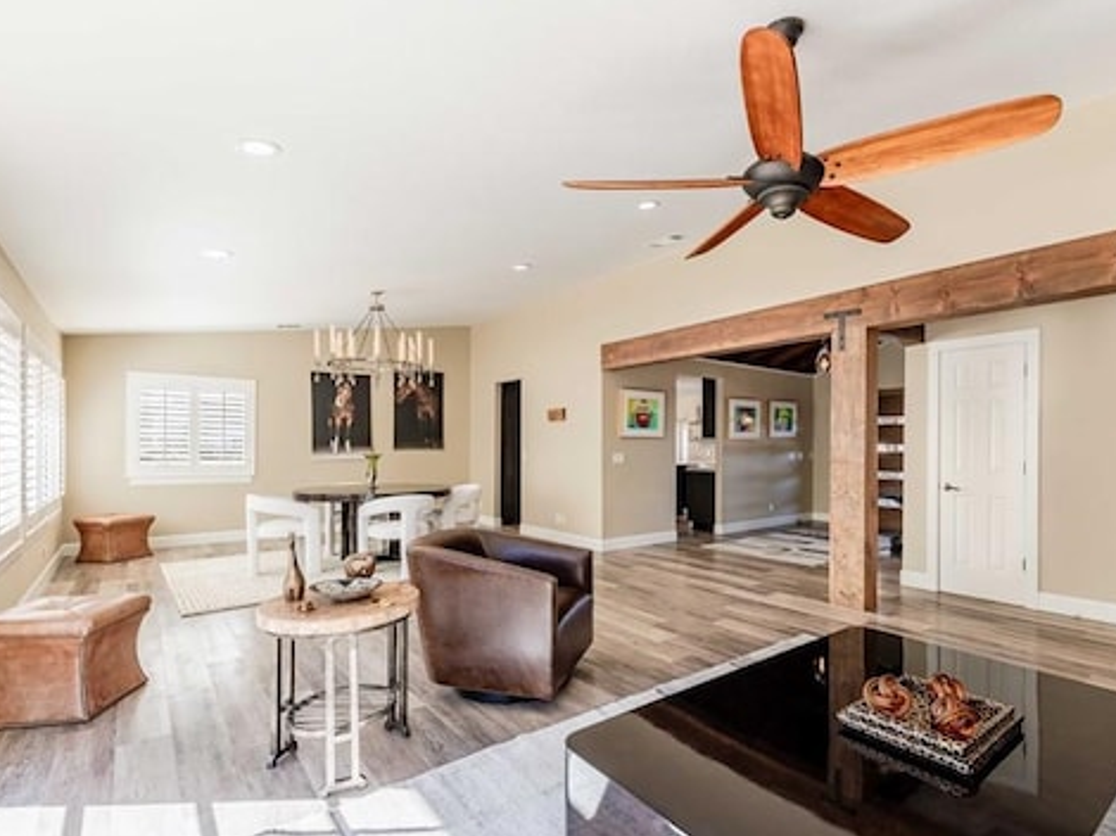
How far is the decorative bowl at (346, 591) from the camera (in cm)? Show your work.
Opposite edges: (310, 588), (380, 584)
True size ≈ 27.8 cm
Size in the image = √((380 − 310)² + (588 − 584)²) = 70 px
Focal length ≈ 650 px
Distance from the camera = focal length × true size ÷ size in the image = 650 × 27.8 ÷ 70 = 258.1 cm
